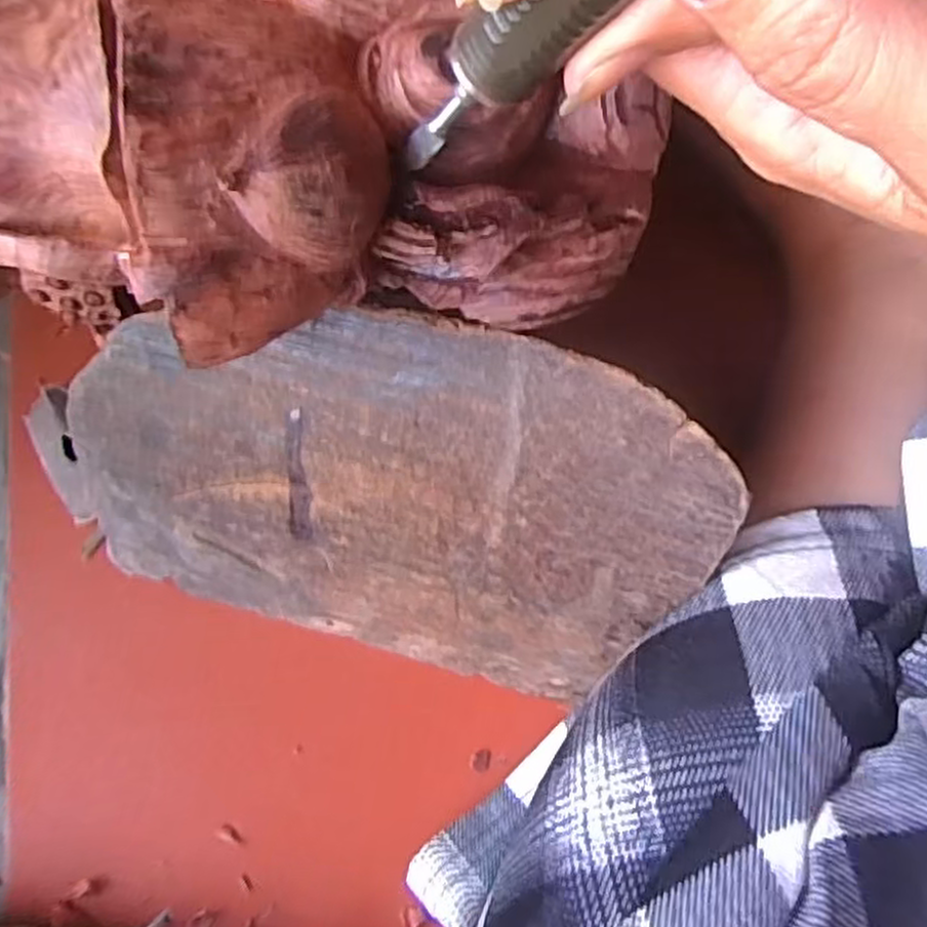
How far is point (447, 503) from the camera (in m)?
0.232
